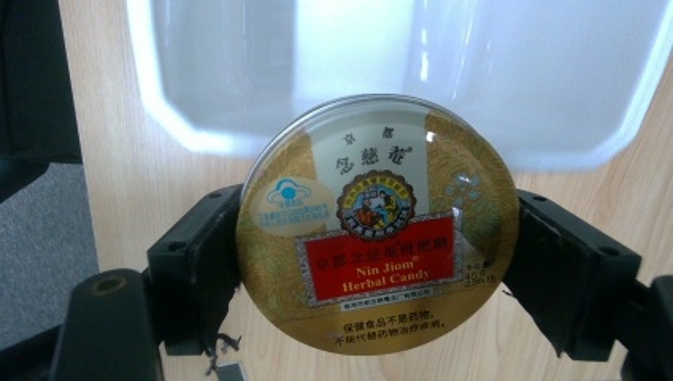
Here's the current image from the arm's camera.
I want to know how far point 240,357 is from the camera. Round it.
30 centimeters
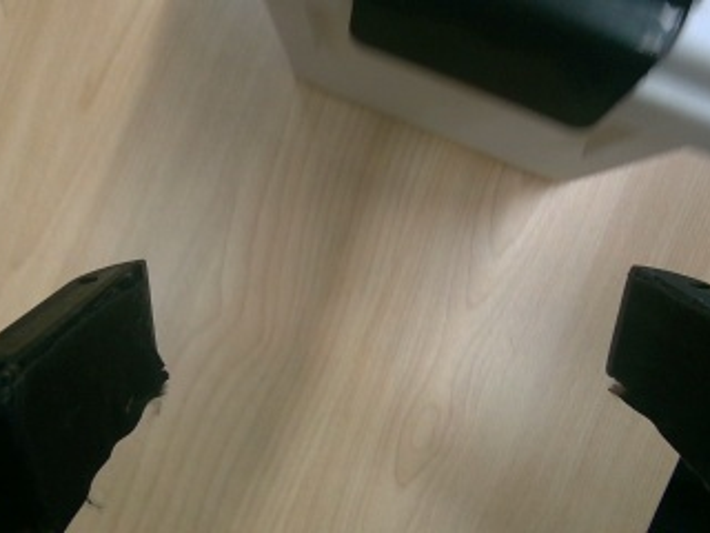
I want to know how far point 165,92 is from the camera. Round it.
25 centimeters
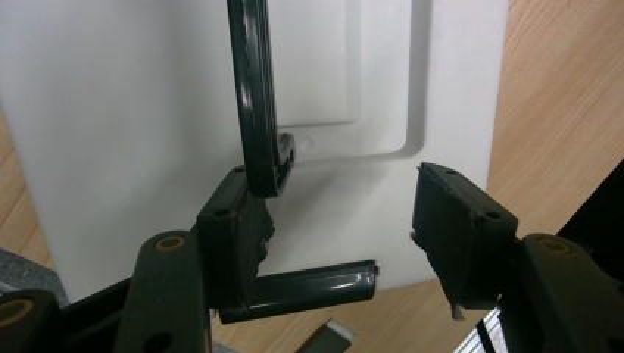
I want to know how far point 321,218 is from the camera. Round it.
13 centimeters
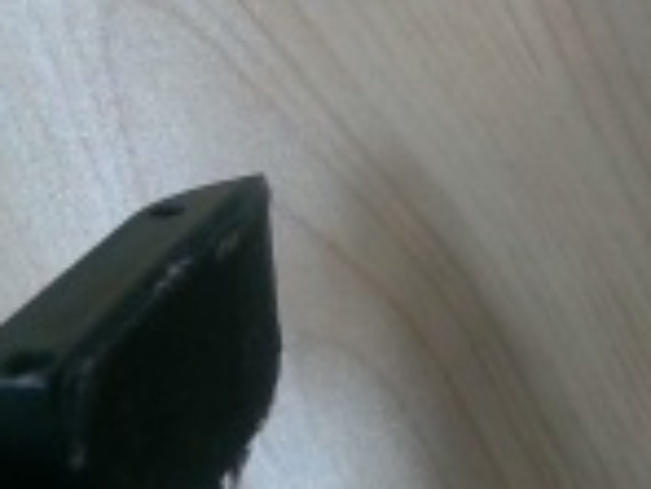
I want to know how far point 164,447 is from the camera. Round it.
8 centimeters
